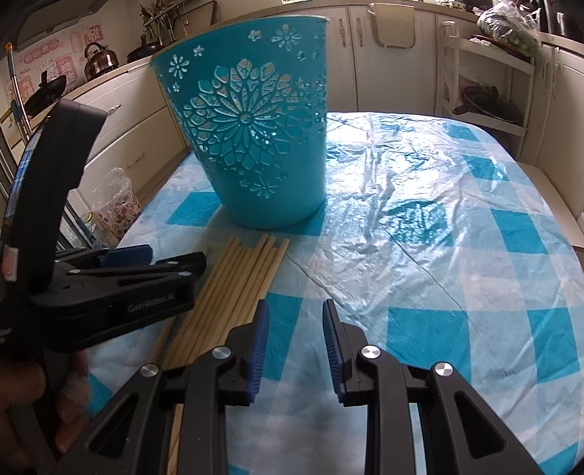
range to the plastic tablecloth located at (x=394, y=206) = 19.7 cm.
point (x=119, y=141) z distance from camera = 94.6 cm.
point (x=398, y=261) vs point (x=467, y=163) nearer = Point (x=398, y=261).
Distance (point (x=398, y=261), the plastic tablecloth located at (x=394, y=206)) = 6.1 cm.
